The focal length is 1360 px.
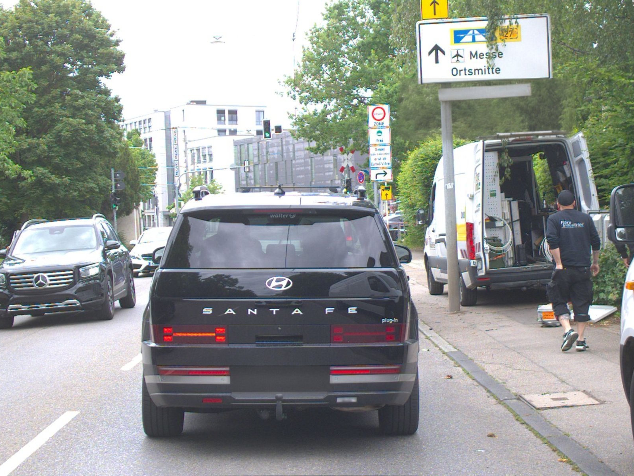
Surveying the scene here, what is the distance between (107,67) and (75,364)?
4330 centimetres

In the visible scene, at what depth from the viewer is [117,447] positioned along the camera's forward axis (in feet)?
30.4

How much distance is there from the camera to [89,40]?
56.3 m

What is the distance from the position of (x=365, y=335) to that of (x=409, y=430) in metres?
1.07

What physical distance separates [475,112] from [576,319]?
7.01 meters

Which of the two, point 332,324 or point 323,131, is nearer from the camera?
point 332,324

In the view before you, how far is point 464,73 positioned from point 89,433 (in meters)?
12.2

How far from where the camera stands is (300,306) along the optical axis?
8.11m

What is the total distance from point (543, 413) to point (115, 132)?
48.3m

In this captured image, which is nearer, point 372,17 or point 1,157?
point 1,157

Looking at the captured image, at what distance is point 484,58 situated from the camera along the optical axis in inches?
806

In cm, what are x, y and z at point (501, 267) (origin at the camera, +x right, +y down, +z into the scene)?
(269, 44, 1989)

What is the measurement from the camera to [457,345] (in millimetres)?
15821

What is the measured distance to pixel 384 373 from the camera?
27.5 feet

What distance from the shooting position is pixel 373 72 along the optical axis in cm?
6102

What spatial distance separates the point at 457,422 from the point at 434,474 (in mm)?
2141

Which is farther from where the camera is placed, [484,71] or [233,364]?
[484,71]

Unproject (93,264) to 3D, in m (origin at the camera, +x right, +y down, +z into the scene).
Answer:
(-3.44, 0.41, 20.86)

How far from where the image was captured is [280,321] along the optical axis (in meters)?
8.14

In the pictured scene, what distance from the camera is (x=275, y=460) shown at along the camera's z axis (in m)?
8.70

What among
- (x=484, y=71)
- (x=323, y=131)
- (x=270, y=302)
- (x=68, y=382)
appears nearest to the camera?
(x=270, y=302)

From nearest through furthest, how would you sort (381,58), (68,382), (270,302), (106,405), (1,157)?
(270,302), (106,405), (68,382), (1,157), (381,58)

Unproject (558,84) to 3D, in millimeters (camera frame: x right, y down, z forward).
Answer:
(3606, -2280, 20318)
